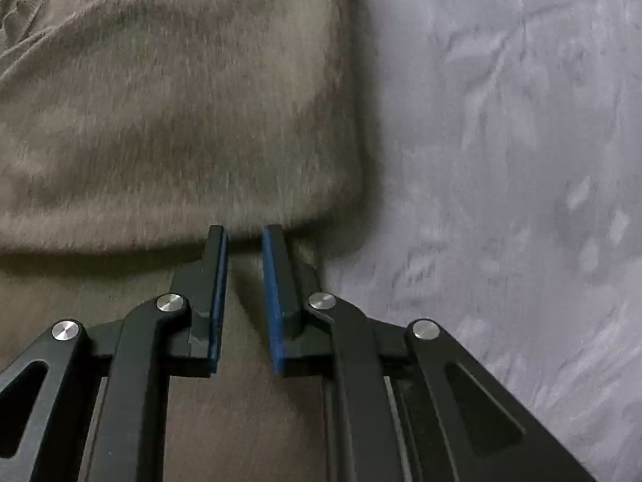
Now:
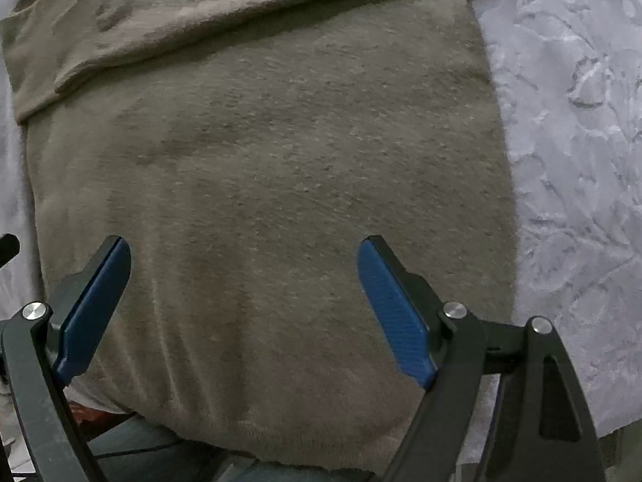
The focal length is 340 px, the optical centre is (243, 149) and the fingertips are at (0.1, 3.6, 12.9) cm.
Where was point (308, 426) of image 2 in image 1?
out of view
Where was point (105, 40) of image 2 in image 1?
out of view
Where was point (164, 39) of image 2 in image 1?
out of view
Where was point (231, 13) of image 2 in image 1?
[37, 247]
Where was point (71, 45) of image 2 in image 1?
out of view
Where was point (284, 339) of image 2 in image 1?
out of view
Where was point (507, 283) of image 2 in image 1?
out of view
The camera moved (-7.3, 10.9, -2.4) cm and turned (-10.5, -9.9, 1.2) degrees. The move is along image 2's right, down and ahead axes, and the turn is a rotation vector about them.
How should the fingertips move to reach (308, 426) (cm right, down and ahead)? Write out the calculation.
Match in image 1: out of view, so can't triangulate
Estimated depth ≈ 16.7 cm
Right of the camera ≈ 4.4 cm
Down from the camera ≈ 18.5 cm
From the fingertips = (right, down, depth) - fingertips = (4.4, 18.5, 16.7) - (0.1, 3.6, 12.9) = (4.3, 14.9, 3.8) cm
Between the fingers? no
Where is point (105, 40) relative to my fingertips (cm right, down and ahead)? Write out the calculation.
Match in image 1: out of view, so can't triangulate
Estimated depth ≈ 25.6 cm
Right of the camera ≈ -11.4 cm
Down from the camera ≈ -9.0 cm
From the fingertips = (right, down, depth) - fingertips = (-11.4, -9.0, 25.6) - (0.1, 3.6, 12.9) = (-11.5, -12.6, 12.7) cm
Between the fingers? no
